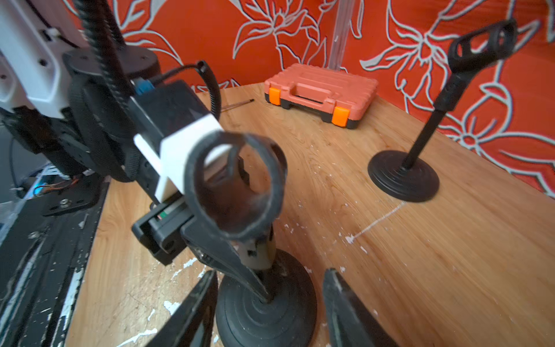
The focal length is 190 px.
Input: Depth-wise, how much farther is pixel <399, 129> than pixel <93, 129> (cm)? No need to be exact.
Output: 30
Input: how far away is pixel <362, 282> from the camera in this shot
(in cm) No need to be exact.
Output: 24
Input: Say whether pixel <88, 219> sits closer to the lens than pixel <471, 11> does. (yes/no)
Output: yes
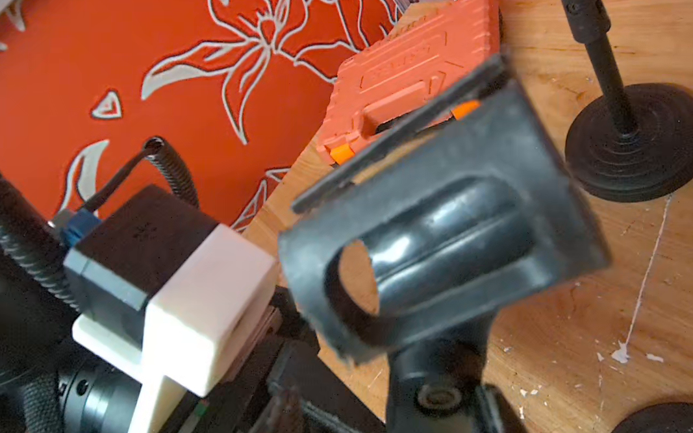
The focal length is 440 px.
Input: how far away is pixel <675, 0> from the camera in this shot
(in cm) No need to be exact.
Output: 40
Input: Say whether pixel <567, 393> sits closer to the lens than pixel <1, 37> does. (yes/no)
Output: yes
